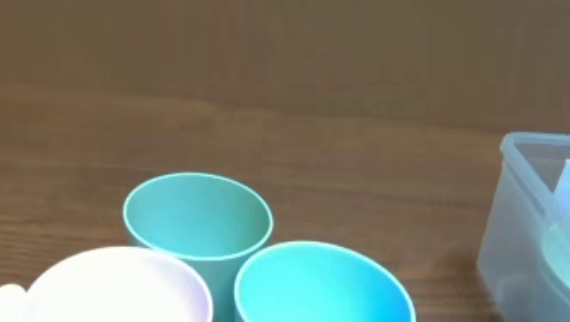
Seen from the camera, the point at <459, 238> lies further off than the point at <142, 285> by about 7.9 inches.
The vector from the point at <142, 285> to the point at <471, 185> has a length of 14.3 inches.
The distance from the camera to the point at <363, 43> is 23.3 inches.
Out of the point at <471, 185> and the point at <560, 81>, closest to the camera is the point at <471, 185>.
Measured from the camera, the point at <411, 295> is 15.0 inches away.
